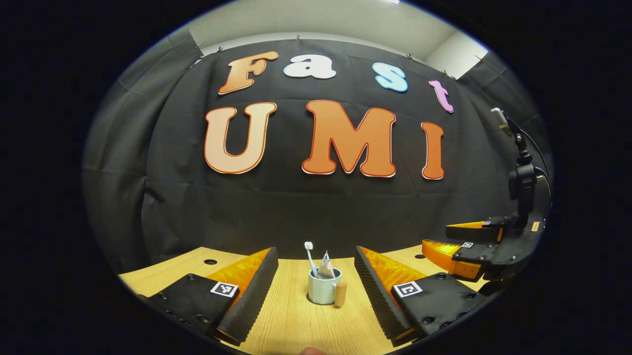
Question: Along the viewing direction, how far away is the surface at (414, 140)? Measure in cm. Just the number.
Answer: 59.0

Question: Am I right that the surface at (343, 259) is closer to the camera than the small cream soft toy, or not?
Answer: not in view

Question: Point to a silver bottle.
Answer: no silver bottle in view

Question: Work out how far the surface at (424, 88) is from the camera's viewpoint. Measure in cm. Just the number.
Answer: 58.5

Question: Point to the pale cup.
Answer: (322, 290)

